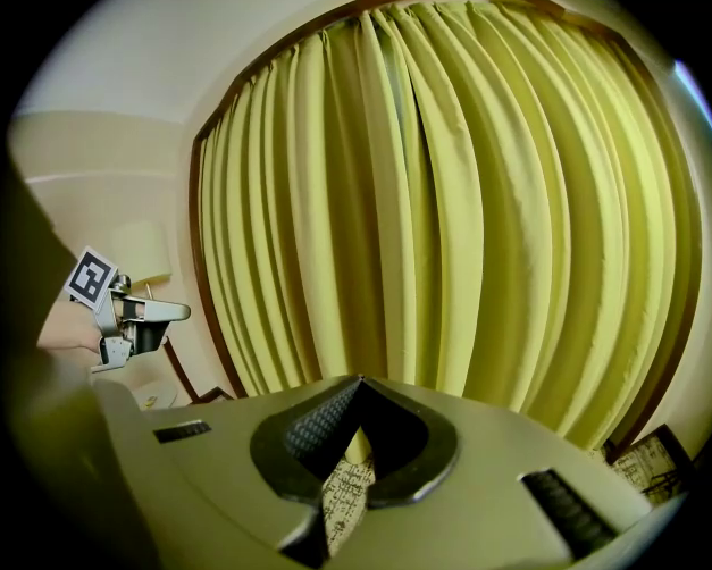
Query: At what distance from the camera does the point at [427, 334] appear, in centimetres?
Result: approx. 54.9 centimetres
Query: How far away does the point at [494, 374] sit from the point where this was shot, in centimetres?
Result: approx. 45.6 centimetres
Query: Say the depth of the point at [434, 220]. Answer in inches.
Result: approx. 18.4 inches
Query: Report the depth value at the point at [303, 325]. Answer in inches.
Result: approx. 28.3 inches
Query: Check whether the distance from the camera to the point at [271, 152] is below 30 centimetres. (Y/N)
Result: N
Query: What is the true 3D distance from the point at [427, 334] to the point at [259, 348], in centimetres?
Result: approx. 91.5 centimetres
